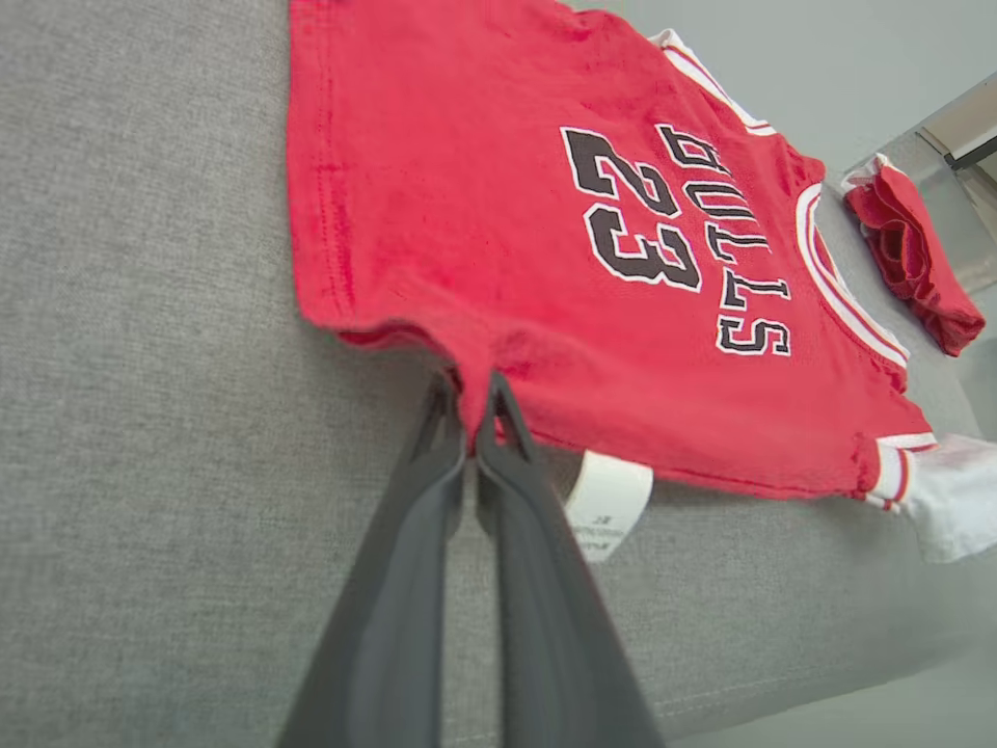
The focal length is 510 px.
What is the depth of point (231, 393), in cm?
15.1
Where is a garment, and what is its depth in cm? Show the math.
Pixel: (882, 193)
Endpoints: (864, 165), (961, 350)
Size in the image = √((961 - 864)² + (350 - 165)²) = 209 px
True size ≈ 20.1 cm
Distance = focal length × true size / size in the image = 510 × 20.1 / 209 = 49.0 cm
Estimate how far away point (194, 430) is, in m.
0.144
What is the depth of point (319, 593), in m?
0.148
